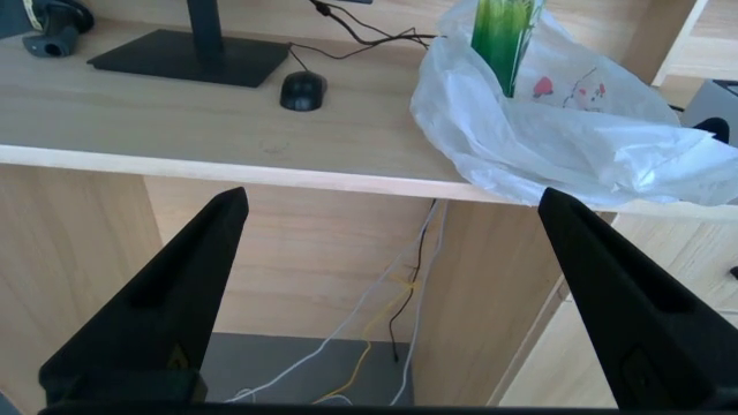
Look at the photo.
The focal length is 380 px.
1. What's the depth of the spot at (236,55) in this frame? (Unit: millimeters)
roughly 515 mm
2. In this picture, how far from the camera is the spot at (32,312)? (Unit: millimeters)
roughly 574 mm
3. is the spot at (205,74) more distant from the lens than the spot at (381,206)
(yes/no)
no
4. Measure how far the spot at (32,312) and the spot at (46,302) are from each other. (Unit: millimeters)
roughly 21 mm
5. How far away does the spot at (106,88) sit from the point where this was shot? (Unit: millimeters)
roughly 410 mm
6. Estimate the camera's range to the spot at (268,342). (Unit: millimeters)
roughly 1087 mm
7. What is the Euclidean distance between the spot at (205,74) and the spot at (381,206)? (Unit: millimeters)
roughly 479 mm
